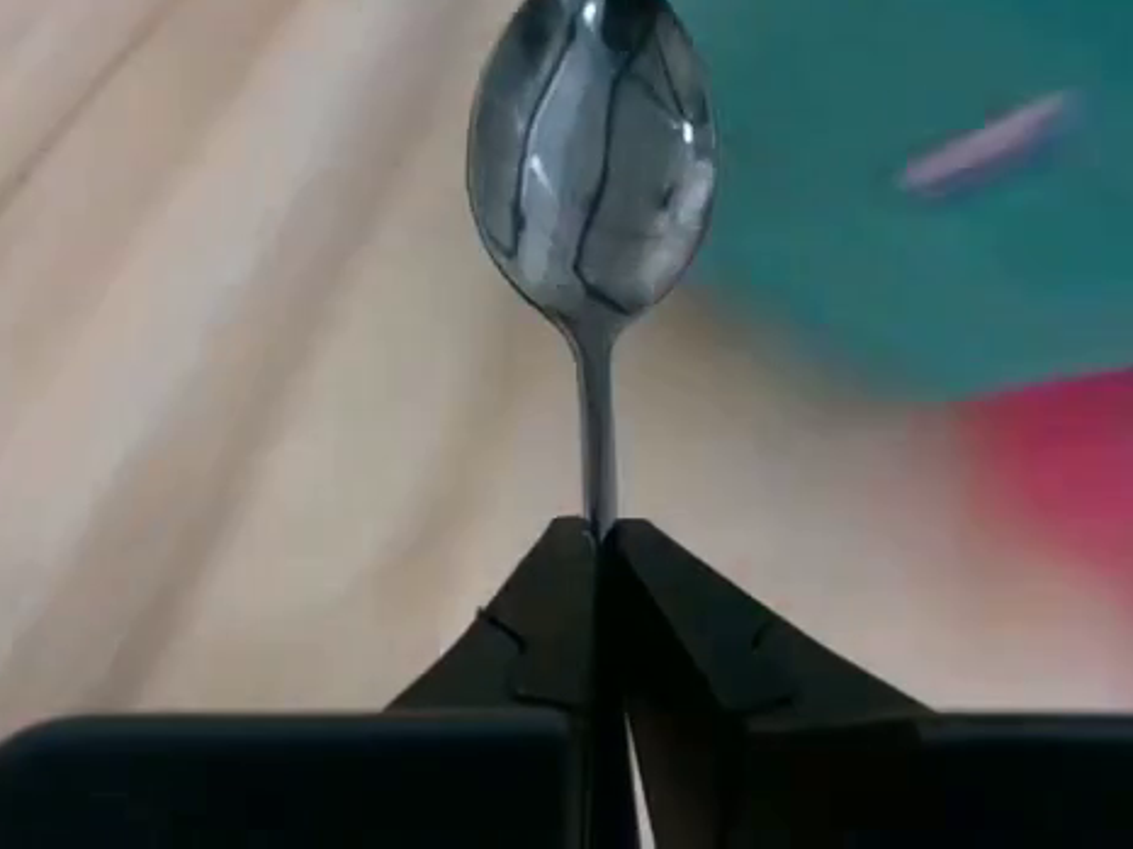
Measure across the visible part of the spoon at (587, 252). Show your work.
True size ≈ 2.9 cm
Opposite edges: (487, 252), (694, 252)
Apparent size = 694 - 487 = 207 px
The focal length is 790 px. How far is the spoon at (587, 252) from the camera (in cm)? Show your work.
Depth = focal length * true size / apparent size = 790 * 2.9 / 207 = 11.1 cm
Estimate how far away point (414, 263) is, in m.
0.189
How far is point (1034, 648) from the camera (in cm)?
22.6
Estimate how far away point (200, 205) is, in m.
0.173
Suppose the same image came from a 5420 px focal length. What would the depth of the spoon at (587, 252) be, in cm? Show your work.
Depth = focal length * true size / apparent size = 5420 * 2.9 / 207 = 75.9 cm
